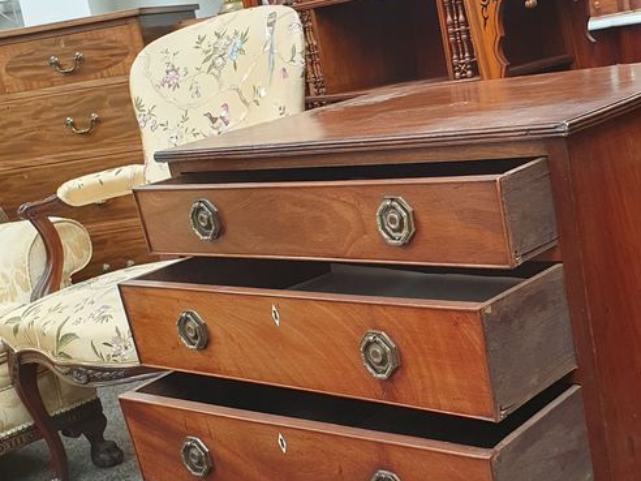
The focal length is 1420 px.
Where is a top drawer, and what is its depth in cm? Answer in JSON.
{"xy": [360, 218], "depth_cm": 223.2}
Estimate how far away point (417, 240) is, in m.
2.169
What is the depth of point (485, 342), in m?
2.070
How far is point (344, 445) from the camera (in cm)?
229.3
